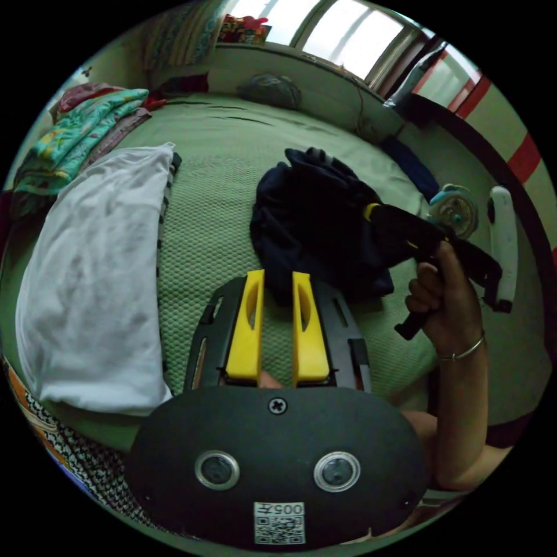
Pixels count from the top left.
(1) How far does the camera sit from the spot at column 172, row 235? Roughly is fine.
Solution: 16 cm.
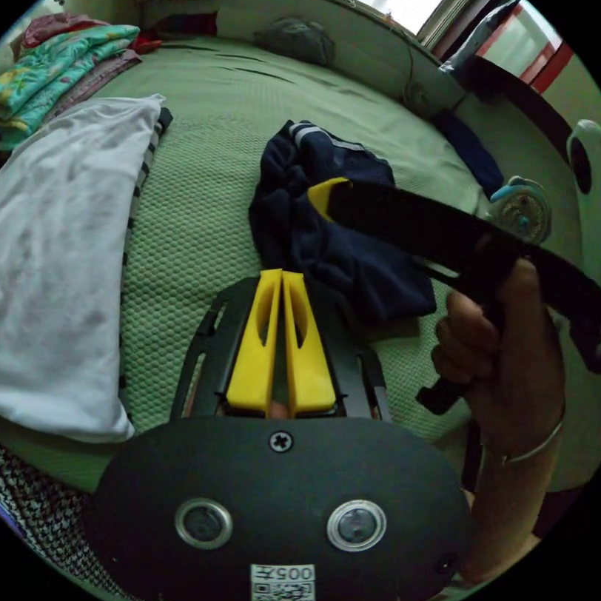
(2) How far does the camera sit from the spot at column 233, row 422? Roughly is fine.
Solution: 5 cm.
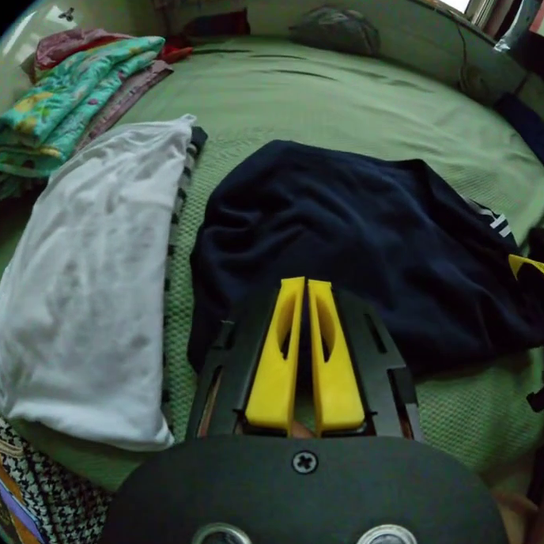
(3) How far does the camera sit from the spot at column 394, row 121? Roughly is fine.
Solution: 33 cm.
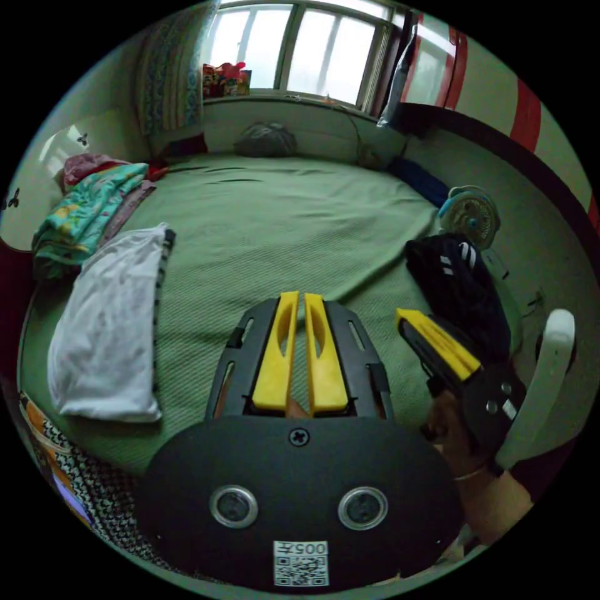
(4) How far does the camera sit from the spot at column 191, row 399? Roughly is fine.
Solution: 18 cm.
